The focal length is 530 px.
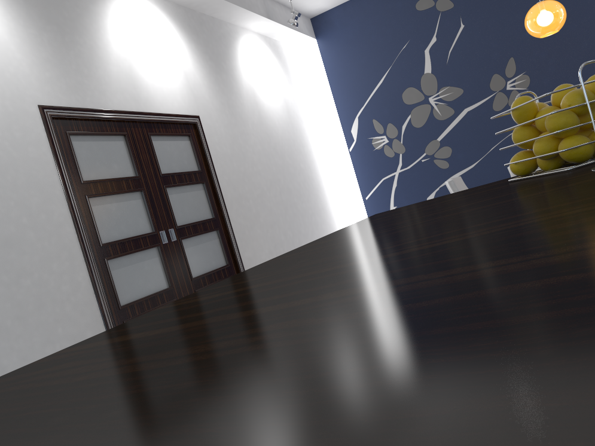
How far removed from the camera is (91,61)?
396cm

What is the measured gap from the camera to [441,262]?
383 millimetres

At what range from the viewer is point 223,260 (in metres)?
4.86

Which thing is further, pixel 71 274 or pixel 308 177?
pixel 308 177

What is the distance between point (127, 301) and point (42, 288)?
691 millimetres

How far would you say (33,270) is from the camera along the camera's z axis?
313cm

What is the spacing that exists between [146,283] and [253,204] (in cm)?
181

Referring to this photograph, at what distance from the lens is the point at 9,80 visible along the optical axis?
331 centimetres

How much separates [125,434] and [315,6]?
24.6 ft

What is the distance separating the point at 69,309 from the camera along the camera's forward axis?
3276 mm

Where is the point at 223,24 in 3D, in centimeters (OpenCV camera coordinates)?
(-82, -220, 588)

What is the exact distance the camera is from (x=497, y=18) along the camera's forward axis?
649 cm

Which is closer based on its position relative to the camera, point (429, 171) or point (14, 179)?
point (14, 179)

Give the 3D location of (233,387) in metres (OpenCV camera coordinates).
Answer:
(-0.03, 0.07, 0.22)

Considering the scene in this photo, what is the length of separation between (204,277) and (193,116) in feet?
4.95

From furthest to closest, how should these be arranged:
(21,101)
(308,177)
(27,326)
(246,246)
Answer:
(308,177)
(246,246)
(21,101)
(27,326)

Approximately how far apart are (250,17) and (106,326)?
4.03 m

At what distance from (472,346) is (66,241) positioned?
3.54 metres

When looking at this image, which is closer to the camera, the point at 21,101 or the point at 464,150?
the point at 21,101

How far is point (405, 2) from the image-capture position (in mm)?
6924

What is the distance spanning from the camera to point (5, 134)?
10.5ft

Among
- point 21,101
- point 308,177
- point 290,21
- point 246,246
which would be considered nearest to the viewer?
point 21,101

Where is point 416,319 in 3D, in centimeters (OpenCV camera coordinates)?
(6, 5, 25)
